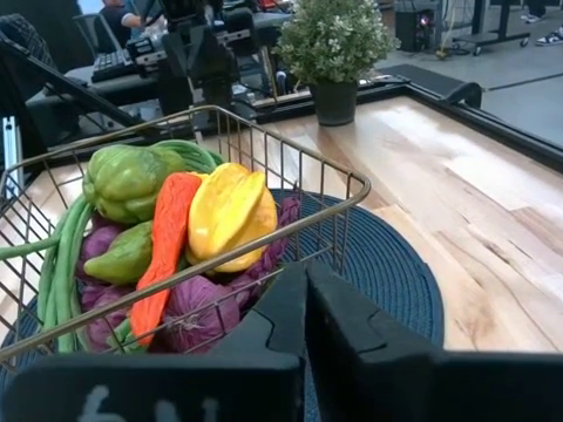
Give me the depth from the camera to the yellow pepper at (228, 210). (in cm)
27.8
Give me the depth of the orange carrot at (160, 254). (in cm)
24.2
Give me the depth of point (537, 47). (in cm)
450.1
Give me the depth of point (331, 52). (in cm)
56.4
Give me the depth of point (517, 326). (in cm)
27.8
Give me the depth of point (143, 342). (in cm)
20.6
